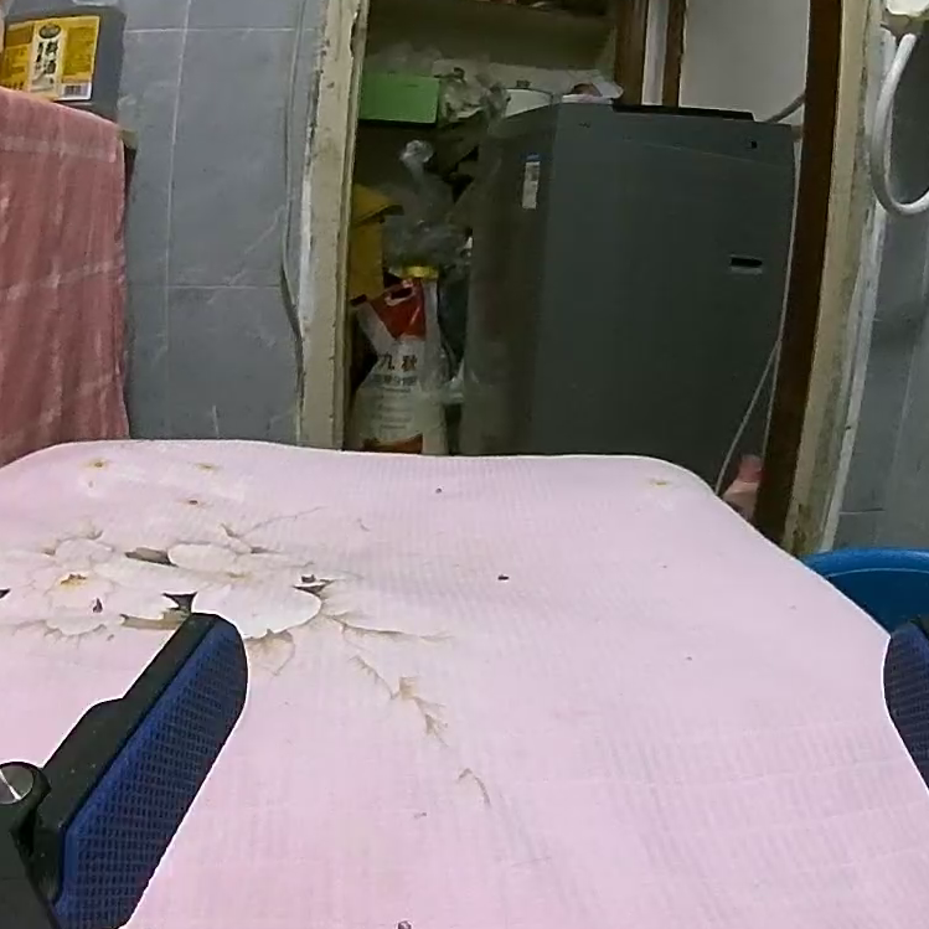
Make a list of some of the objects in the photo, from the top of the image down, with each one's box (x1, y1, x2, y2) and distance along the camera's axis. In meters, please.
- green box: [358, 69, 440, 124], 1.821 m
- gray washing machine: [460, 102, 796, 484], 1.317 m
- clear plastic bag: [383, 139, 465, 270], 1.839 m
- red and white sack: [349, 279, 448, 455], 1.798 m

